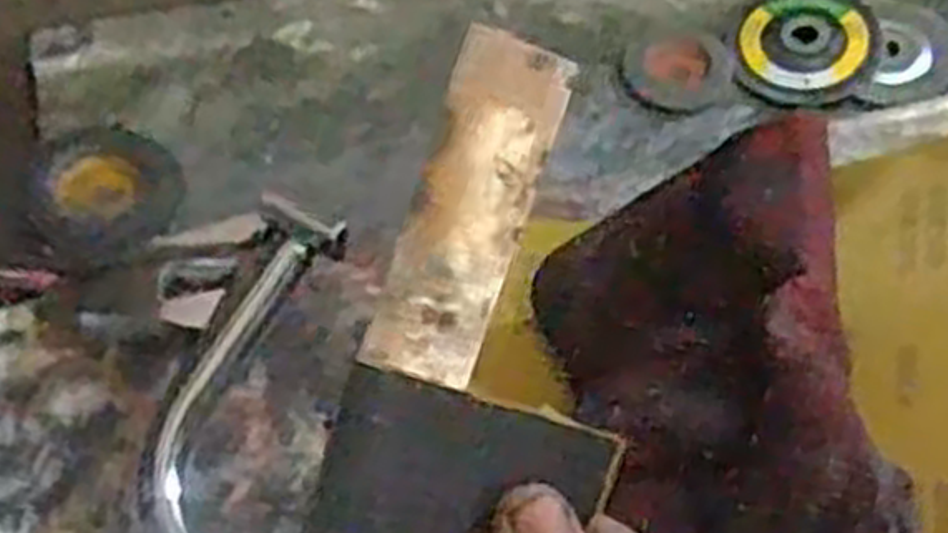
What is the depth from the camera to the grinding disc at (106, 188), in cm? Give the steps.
Edges: (28, 192), (185, 192)
Physical size across the line of sight ≈ 8.5 cm
Size in pixels = 185 − 28 = 157 px
Focal length ≈ 1300 px
Depth = focal length × physical size / size in pixels = 1300 × 8.5 / 157 = 70.4 cm
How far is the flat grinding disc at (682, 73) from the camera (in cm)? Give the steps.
Edges: (619, 72), (729, 72)
Physical size across the line of sight ≈ 6.5 cm
Size in pixels = 729 − 619 = 110 px
Depth = focal length × physical size / size in pixels = 1300 × 6.5 / 110 = 76.8 cm
